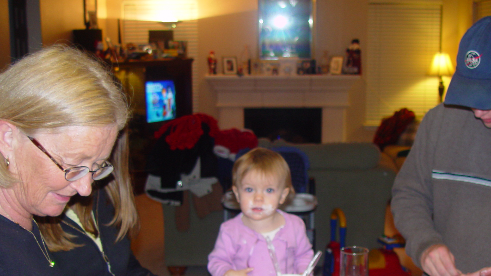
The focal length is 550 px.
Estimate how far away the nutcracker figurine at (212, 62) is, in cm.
807.8
